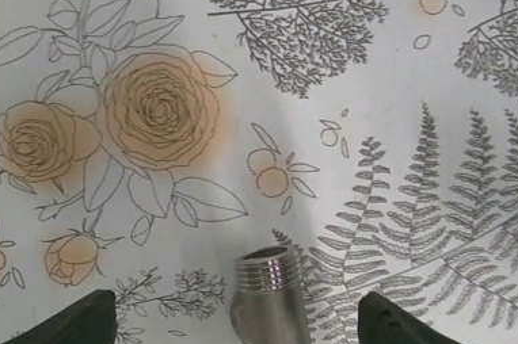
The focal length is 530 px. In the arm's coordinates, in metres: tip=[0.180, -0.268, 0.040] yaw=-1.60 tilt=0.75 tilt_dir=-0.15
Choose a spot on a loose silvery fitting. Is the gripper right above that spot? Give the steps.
Loose silvery fitting: at (274, 336)
Spot straight below the gripper: (224, 278)
Error right in the image ~ 0.012 m
Error up in the image ~ -0.013 m
Image right, in the arm's axes = (cos(yaw), sin(yaw)) = (cos(-1.60), sin(-1.60)) = (-0.029, -1.000)
Image up, in the arm's axes = (-sin(yaw), cos(yaw)) = (1.000, -0.029)
Move = error right * image right + error up * image up = 0.012 * (-0.029, -1.000) + (-0.013) * (1.000, -0.029) = (-0.013, -0.012) m
New position = tip + move = (0.180, -0.268) + (-0.013, -0.012) = (0.167, -0.280) m
Length of the move = sqrt((-0.013)**2 + (-0.012)**2) = 0.018 m
Lined up (within 0.02 m)? 0.018 < 0.02, so yes
